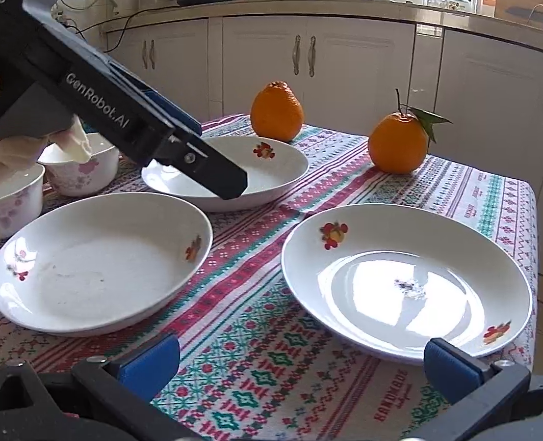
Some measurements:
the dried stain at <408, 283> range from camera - 0.274 m
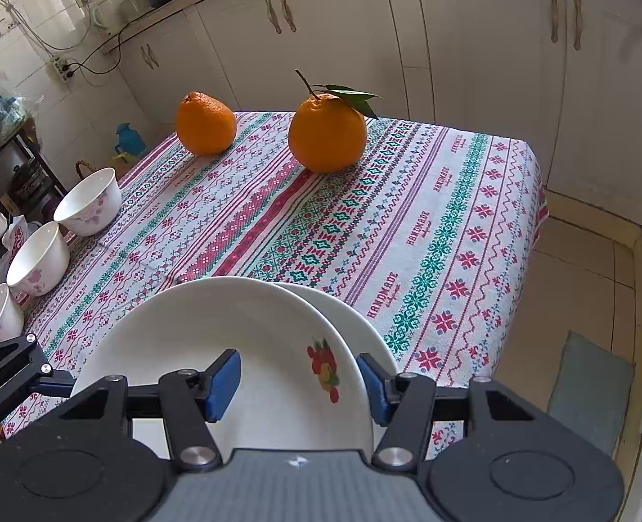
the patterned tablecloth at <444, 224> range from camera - 0.268 m
